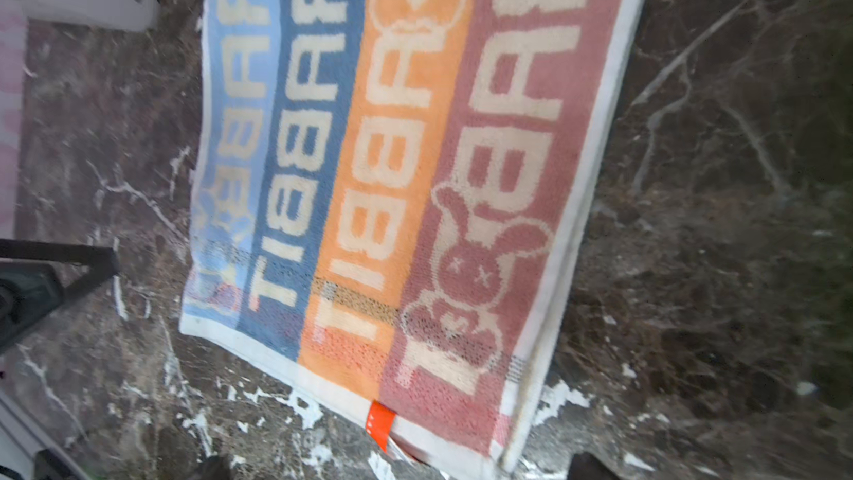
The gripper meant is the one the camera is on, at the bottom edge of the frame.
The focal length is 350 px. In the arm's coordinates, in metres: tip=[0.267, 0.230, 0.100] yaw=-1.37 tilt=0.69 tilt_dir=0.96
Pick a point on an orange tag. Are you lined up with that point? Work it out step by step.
Orange tag: at (380, 418)
Going straight down, the gripper lands at: (475, 393)
Offset right in the image ≈ -0.053 m
Offset up in the image ≈ -0.021 m
Image right, in the arm's axes = (cos(yaw), sin(yaw)) = (cos(-1.37), sin(-1.37)) = (0.199, -0.980)
Image up, in the arm's axes = (-sin(yaw), cos(yaw)) = (0.980, 0.199)
Move = offset right × image right + offset up × image up = -0.053 × (0.199, -0.980) + (-0.021) × (0.980, 0.199) = (-0.031, 0.048) m
New position = tip + move = (0.267, 0.230) + (-0.031, 0.048) = (0.236, 0.278) m
Length of the move = √((-0.031)² + 0.048²) = 0.057 m
Lined up (within 0.02 m)? 0.057 ≥ 0.02, so no
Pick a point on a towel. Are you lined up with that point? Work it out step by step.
Towel: at (411, 94)
Going straight down, the gripper lands at: (475, 393)
Offset right in the image ≈ -0.033 m
Offset up in the image ≈ 0.142 m
Image right, in the arm's axes = (cos(yaw), sin(yaw)) = (cos(-1.37), sin(-1.37)) = (0.199, -0.980)
Image up, in the arm's axes = (-sin(yaw), cos(yaw)) = (0.980, 0.199)
Move = offset right × image right + offset up × image up = -0.033 × (0.199, -0.980) + 0.142 × (0.980, 0.199) = (0.133, 0.061) m
New position = tip + move = (0.267, 0.230) + (0.133, 0.061) = (0.400, 0.291) m
Length of the move = √(0.133² + 0.061²) = 0.146 m
Lined up (within 0.02 m)? 0.146 ≥ 0.02, so no
